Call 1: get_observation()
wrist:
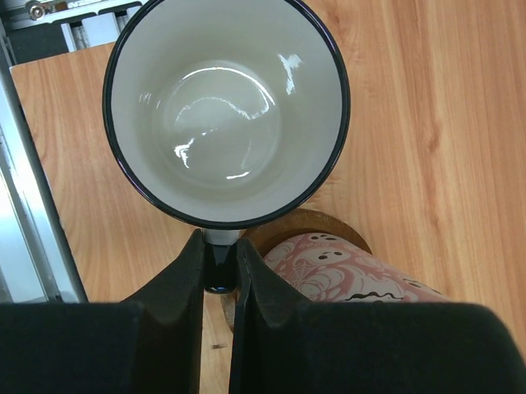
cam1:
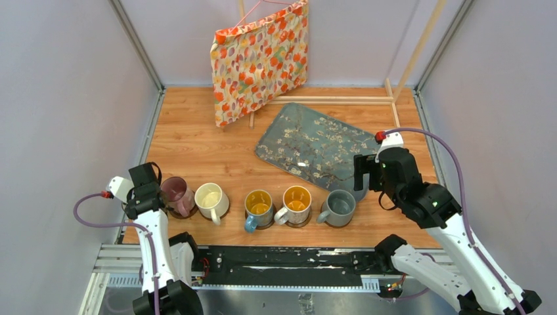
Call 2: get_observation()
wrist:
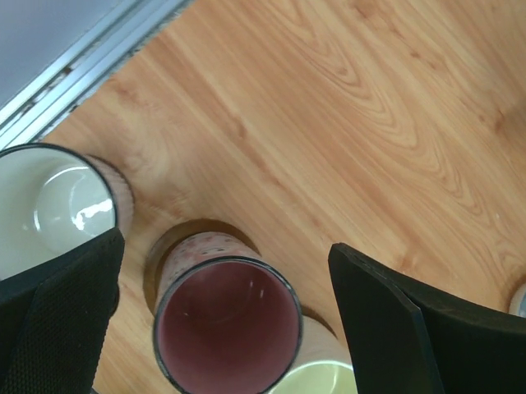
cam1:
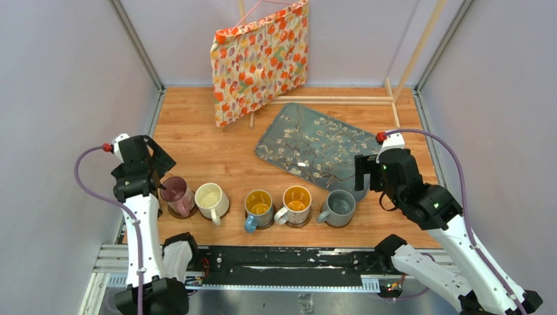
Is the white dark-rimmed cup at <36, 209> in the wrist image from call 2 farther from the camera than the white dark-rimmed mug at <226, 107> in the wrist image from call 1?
yep

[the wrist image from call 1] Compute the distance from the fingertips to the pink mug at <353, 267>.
2.3 inches

